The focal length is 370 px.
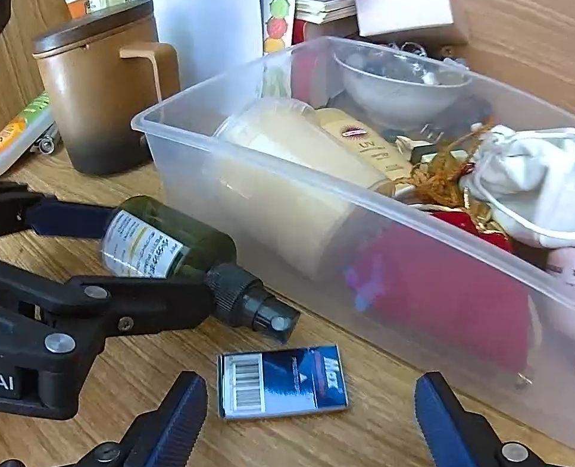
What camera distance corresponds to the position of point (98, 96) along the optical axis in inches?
7.93

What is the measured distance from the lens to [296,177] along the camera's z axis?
105mm

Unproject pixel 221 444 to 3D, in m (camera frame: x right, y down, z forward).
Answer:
(-0.026, 0.077, 0.118)

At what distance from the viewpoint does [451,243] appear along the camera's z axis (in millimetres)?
87

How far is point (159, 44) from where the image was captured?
18.8 centimetres

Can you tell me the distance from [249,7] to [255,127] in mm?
150

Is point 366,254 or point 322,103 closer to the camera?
point 366,254

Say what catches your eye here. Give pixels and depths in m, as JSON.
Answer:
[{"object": "little blue card", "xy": [283, 383], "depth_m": 0.129}]

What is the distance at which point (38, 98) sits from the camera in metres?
0.30

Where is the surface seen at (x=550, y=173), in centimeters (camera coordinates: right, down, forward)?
(10.9, -3.0, 12.4)

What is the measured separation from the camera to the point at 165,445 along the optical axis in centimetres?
7.3

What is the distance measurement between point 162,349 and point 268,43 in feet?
0.72

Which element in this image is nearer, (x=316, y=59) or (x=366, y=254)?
(x=366, y=254)

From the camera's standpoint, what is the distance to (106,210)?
0.17 metres

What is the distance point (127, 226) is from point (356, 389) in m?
0.12

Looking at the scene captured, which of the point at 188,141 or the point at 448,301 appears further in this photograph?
the point at 188,141

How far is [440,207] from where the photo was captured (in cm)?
16.3

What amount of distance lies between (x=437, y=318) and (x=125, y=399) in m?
0.13
